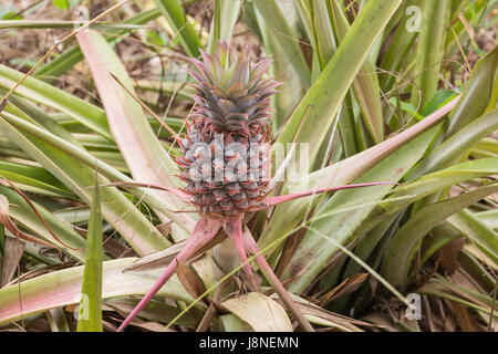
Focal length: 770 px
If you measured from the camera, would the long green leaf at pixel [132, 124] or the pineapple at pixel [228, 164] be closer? the pineapple
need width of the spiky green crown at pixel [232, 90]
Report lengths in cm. 9.8 cm
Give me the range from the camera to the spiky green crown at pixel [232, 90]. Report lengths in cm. 79.2 cm
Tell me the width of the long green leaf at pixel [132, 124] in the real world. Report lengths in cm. 4.7 cm
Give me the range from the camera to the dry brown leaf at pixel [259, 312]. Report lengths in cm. 86.1 cm
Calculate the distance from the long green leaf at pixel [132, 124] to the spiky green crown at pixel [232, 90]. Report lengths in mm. 294 mm
